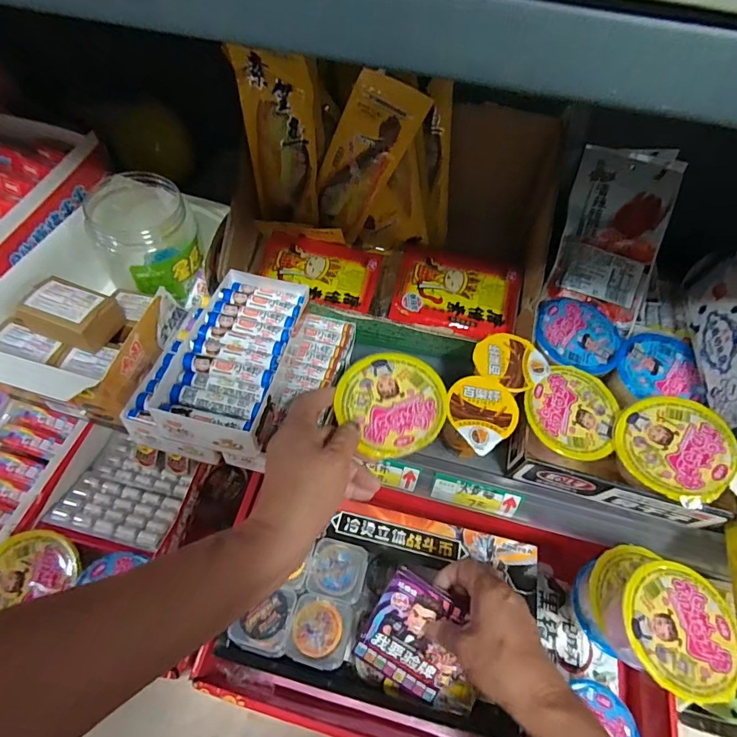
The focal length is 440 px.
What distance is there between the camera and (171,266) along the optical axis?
0.444 metres

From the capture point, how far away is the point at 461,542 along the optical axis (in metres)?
0.478

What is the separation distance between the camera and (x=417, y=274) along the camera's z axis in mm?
534

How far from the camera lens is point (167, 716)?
1.552 feet

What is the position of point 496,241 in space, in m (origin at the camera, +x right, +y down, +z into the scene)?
(0.166, -0.164, 0.573)

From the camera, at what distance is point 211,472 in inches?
20.65

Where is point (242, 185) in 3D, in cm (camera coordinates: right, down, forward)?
(-13.6, -19.7, 48.0)

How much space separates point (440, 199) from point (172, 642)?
1.674ft

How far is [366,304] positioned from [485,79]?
278 millimetres

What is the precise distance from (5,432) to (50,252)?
24.0cm

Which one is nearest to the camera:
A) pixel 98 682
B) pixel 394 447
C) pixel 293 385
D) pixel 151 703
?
pixel 98 682

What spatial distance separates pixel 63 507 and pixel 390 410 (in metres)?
0.377

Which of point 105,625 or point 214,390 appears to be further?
point 214,390

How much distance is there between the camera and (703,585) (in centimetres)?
36.7

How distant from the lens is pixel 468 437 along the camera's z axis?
379mm

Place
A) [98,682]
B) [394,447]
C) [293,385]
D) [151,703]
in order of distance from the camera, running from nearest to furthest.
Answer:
[98,682]
[394,447]
[293,385]
[151,703]

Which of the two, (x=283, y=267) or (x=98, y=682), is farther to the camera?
(x=283, y=267)

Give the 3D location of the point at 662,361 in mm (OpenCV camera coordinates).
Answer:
(306, -7, 462)

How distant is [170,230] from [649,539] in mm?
561

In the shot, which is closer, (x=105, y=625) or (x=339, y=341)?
(x=105, y=625)

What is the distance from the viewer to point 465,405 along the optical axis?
15.57 inches

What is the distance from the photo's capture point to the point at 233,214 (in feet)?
1.561

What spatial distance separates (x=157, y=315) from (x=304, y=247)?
0.209 meters
